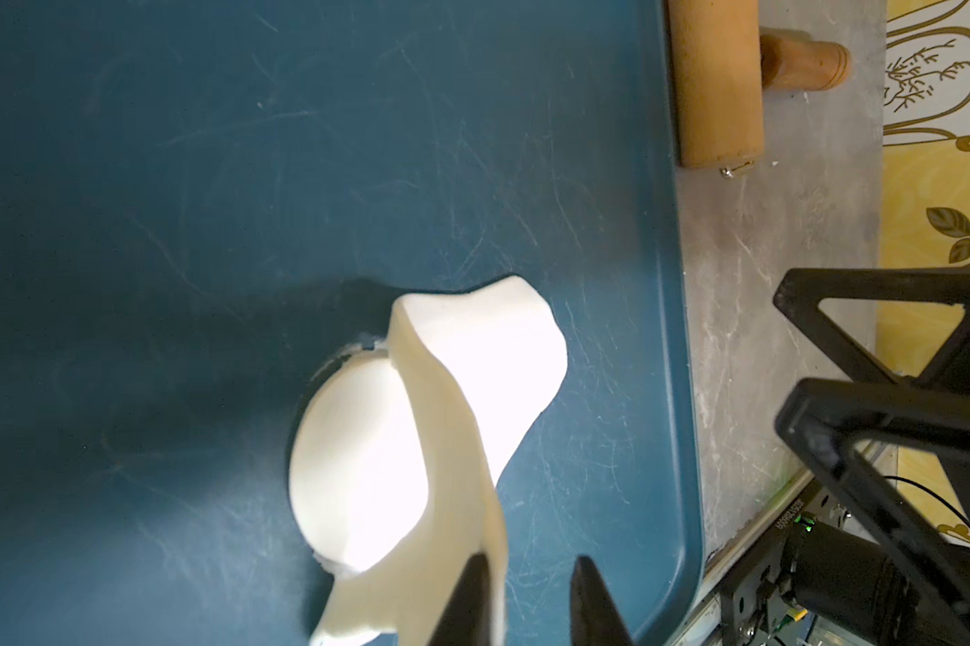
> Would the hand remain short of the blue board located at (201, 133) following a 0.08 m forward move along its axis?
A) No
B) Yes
A)
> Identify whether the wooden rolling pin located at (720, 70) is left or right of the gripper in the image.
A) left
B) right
B)
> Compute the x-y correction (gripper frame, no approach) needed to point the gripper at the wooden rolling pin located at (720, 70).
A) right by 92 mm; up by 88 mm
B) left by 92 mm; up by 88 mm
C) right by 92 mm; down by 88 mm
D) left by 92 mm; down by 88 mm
A)
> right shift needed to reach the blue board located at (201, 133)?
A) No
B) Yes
A)
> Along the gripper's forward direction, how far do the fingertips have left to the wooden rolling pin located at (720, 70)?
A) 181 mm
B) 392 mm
A)
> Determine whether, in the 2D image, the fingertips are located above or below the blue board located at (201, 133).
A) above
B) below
B)
